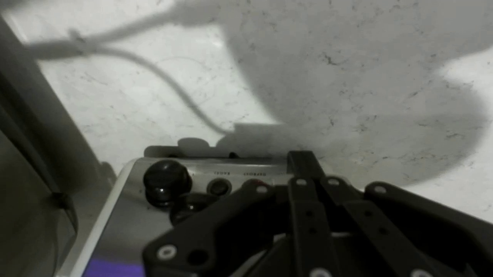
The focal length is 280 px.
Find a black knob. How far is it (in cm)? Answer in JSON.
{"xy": [166, 177], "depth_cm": 17.3}
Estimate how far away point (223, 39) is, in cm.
16.1
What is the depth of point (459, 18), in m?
0.144
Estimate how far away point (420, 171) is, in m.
0.229
